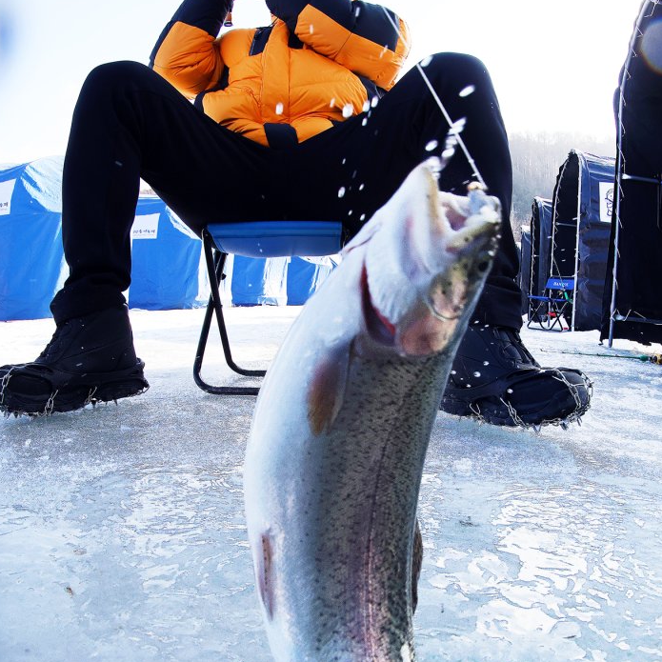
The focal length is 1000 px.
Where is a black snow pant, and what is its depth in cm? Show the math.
Location: (269, 174)
Opposite edges: (66, 186), (508, 152)
Span in pixels = sqrt((508 - 66)^2 + (186 - 152)^2) = 443 px
Actual span ≈ 83.1 cm
Distance = focal length * actual span / span in pixels = 1000 * 83.1 / 443 = 187.6 cm
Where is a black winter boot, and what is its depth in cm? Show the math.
Location: (511, 383)
Opposite edges: (452, 366), (588, 406)
Span in pixels = sqrt((588 - 452)^2 + (406 - 366)^2) = 142 px
Actual span ≈ 25.2 cm
Distance = focal length * actual span / span in pixels = 1000 * 25.2 / 142 = 177.5 cm
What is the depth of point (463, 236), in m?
0.77
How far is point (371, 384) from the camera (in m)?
0.83
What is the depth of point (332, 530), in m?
0.85
